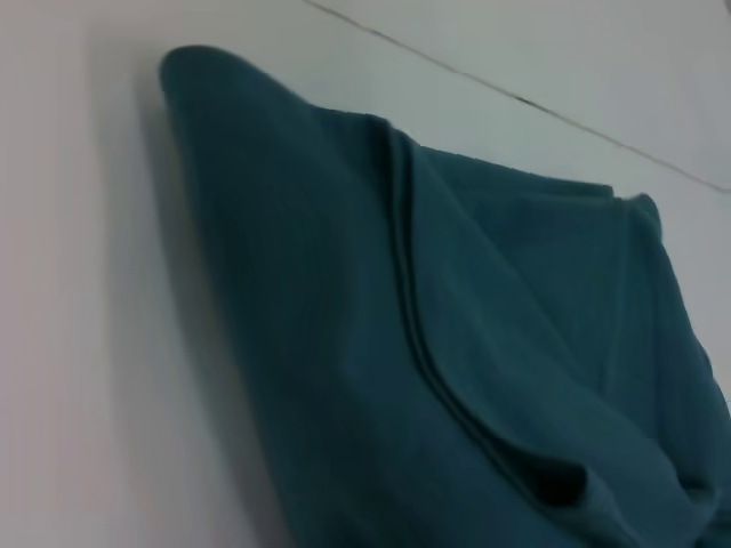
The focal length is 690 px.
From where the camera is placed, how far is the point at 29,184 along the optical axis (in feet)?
0.627

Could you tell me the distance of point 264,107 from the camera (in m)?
0.225

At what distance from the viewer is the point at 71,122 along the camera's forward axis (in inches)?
8.11

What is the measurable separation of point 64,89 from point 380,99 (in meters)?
0.139

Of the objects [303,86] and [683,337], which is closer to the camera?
[303,86]

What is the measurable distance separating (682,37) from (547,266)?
15.79 inches

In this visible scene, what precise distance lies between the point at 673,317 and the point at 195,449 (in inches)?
11.41

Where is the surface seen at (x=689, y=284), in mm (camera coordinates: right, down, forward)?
(206, 4, 437)

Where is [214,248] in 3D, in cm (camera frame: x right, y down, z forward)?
(-4.4, -0.9, 21.3)

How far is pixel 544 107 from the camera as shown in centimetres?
40.2

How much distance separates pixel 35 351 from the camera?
176mm

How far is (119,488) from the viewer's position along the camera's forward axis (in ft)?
0.580

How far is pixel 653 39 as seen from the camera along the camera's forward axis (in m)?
0.571

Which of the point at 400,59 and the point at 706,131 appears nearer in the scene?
the point at 400,59

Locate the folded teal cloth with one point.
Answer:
(457,344)

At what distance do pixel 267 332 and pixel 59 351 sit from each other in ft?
0.191

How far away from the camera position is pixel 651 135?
0.490m

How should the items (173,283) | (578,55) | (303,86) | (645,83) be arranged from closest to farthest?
(173,283)
(303,86)
(578,55)
(645,83)
